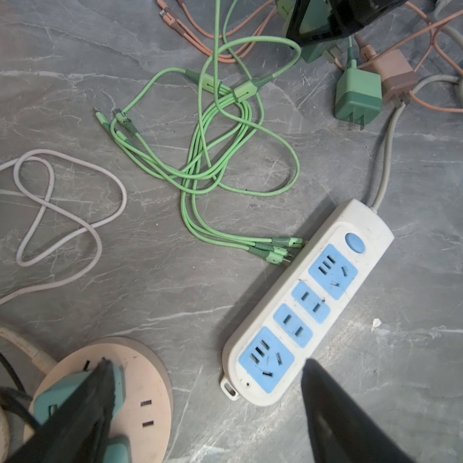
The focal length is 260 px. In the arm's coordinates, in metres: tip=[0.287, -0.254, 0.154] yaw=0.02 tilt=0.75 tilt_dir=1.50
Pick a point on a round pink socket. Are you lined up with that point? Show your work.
Round pink socket: pixel (144, 385)
Spot straight below the gripper: (192, 336)
Error right in the image: about -0.037 m
Error up in the image: about -0.028 m
Image right, in the arm's axes = (cos(yaw), sin(yaw)) = (cos(0.02), sin(0.02)) = (1.000, 0.020)
Image up, in the arm's axes = (-sin(yaw), cos(yaw)) = (-0.020, 1.000)
Move = error right * image right + error up * image up = -0.037 * (1.000, 0.020) + (-0.028) * (-0.020, 1.000) = (-0.036, -0.029) m
Target = tip + move = (0.287, -0.254) + (-0.036, -0.029) = (0.251, -0.283) m
Distance to move = sqrt((-0.036)^2 + (-0.029)^2) = 0.046 m
Lined up (within 0.02 m)? 0.046 >= 0.02, so no
